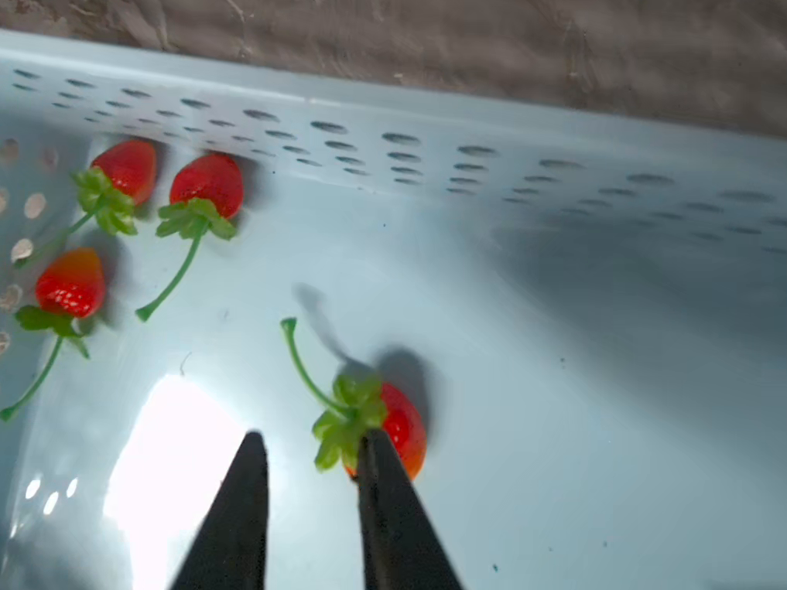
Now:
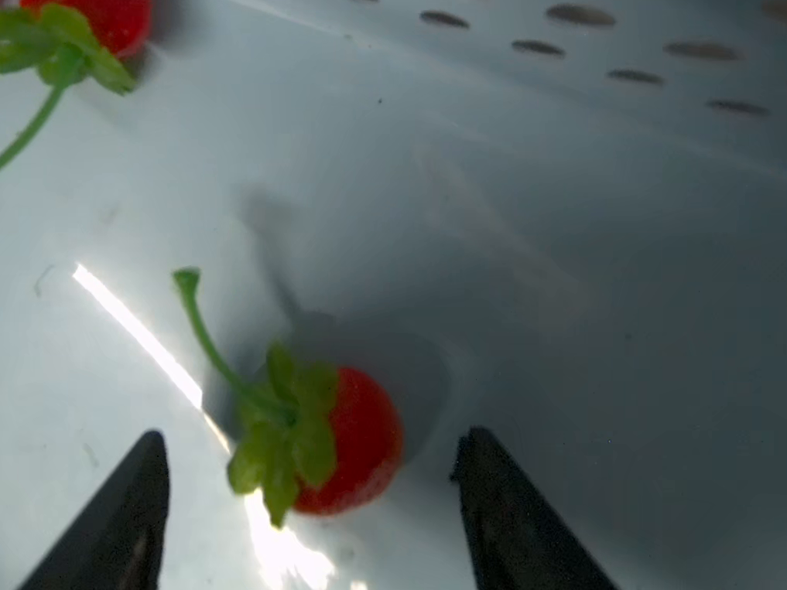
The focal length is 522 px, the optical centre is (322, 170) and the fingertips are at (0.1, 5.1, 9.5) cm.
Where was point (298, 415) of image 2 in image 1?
[358, 412]
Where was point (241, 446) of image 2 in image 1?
[324, 436]
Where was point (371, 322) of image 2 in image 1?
[390, 359]
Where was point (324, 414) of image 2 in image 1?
[375, 411]
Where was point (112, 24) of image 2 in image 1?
[225, 202]
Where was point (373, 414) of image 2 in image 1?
[402, 408]
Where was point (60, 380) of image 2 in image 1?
[196, 430]
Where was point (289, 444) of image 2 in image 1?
[354, 431]
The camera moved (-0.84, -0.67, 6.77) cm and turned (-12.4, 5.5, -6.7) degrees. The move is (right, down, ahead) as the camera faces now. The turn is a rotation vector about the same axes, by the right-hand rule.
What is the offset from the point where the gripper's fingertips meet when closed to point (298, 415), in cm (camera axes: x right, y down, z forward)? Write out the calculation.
Same point in image 1: (358, 412)
Lens distortion: small
Without the rotation = (358, 412) rotated by (12.4, -5.5, 6.7) degrees = (287, 285)
Parallax in y = 285 - 415 = -130 px
Pixels from centre = 285 - 170 = 115 px
Depth = (focal length · move down - pixels from centre · move ahead) / parallax = (522 · (-0.67) - 115 · 6.77) / (-130) = (-349.74 - 778.55) / (-130) = -1128.29 / (-130) = 8.7 cm
Right of the camera ≈ -0.4 cm
Down from the camera ≈ 3.8 cm
Offset = (right, down, depth) - fingertips = (-0.4, 3.8, 8.7) - (0.1, 5.1, 9.5) = (-0.5, -1.3, -0.8) cm
Between the fingers? maybe
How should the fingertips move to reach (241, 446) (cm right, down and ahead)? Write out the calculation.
Same point in image 1: (324, 436)
Lens distortion: small
Without the rotation = (324, 436) rotated by (12.4, -5.5, 6.7) degrees = (253, 303)
Parallax in y = 303 - 446 = -143 px
Pixels from centre = 303 - 170 = 133 px
Depth = (focal length · move down - pixels from centre · move ahead) / parallax = (522 · (-0.67) - 133 · 6.77) / (-143) = (-349.74 - 900.41) / (-143) = -1250.15 / (-143) = 8.7 cm
Right of the camera ≈ -1.4 cm
Down from the camera ≈ 4.3 cm
Offset = (right, down, depth) - fingertips = (-1.4, 4.3, 8.7) - (0.1, 5.1, 9.5) = (-1.5, -0.8, -0.8) cm
Between the fingers? maybe
